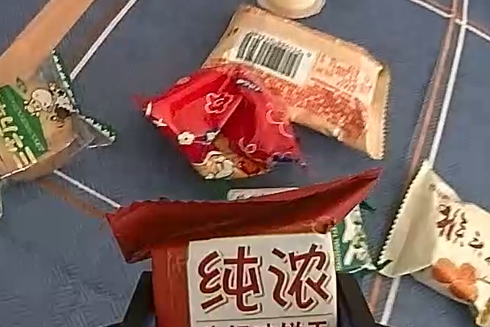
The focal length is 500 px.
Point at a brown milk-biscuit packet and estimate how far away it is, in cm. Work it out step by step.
Position in the image: (333, 88)
Opposite edges: (222, 37), (386, 111)
Apparent span = sqrt((386 - 222)^2 + (111 - 37)^2) = 180 px
Real span: about 9.5 cm
Distance from the camera = focal length * real span / apparent span = 500 * 9.5 / 180 = 26.4 cm
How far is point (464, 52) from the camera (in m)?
0.316
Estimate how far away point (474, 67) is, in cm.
31.3
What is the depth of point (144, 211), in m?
0.102
